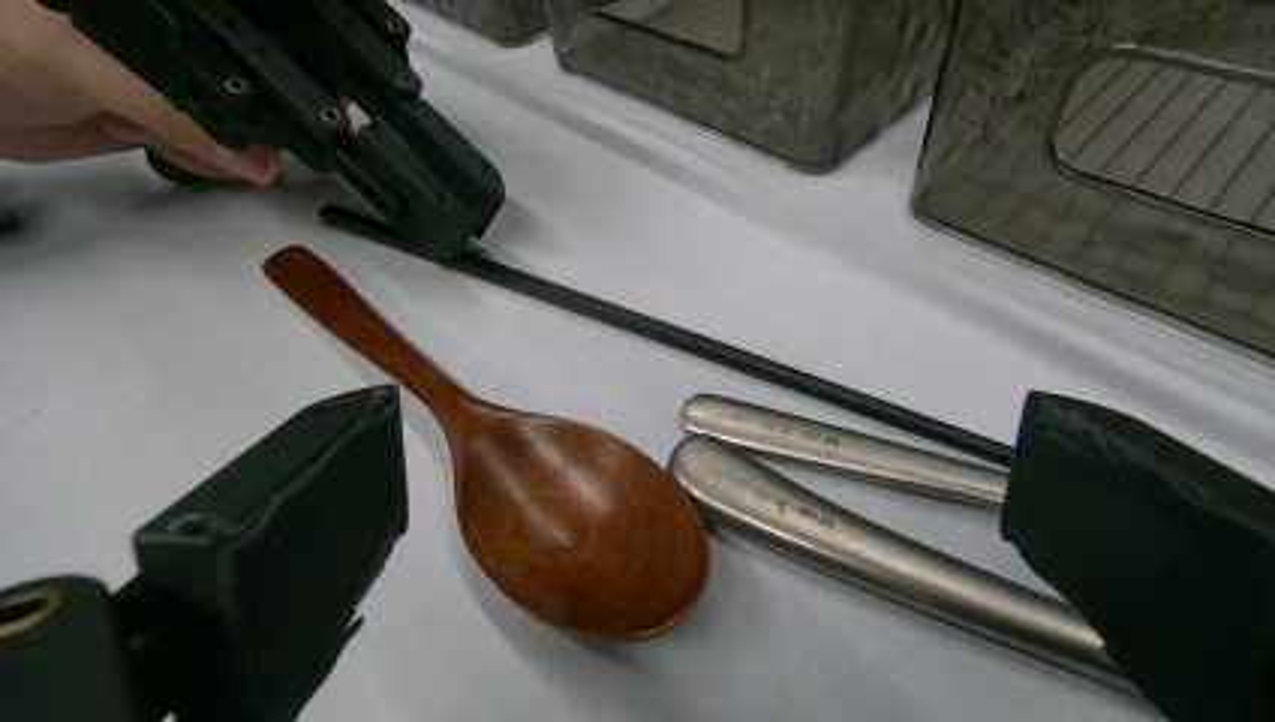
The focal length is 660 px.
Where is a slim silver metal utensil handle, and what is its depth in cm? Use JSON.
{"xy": [777, 512], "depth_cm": 14.0}
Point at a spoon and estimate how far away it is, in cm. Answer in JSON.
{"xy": [581, 527], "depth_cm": 12.4}
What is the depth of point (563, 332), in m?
0.19
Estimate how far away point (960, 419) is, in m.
0.15
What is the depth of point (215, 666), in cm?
5.3
